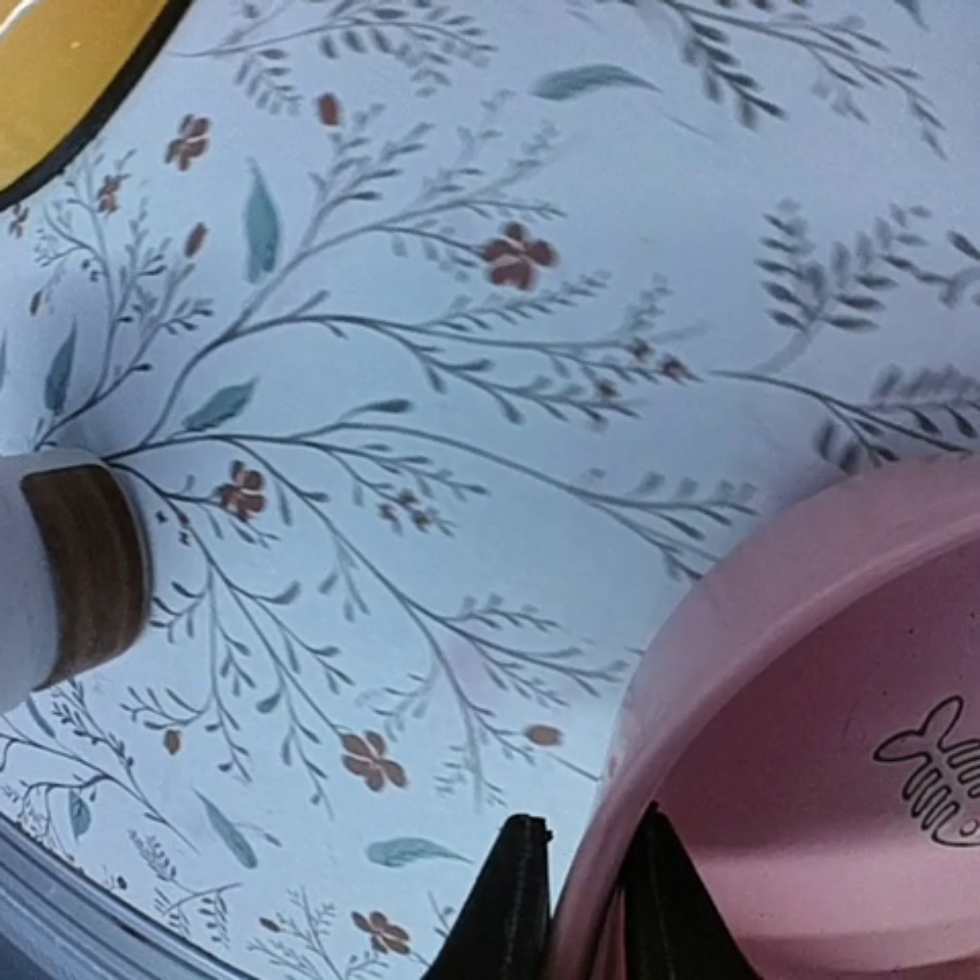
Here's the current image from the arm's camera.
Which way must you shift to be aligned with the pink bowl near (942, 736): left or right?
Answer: Right, judging by the image.
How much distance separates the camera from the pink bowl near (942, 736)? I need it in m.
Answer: Roughly 0.106 m from the viewpoint.
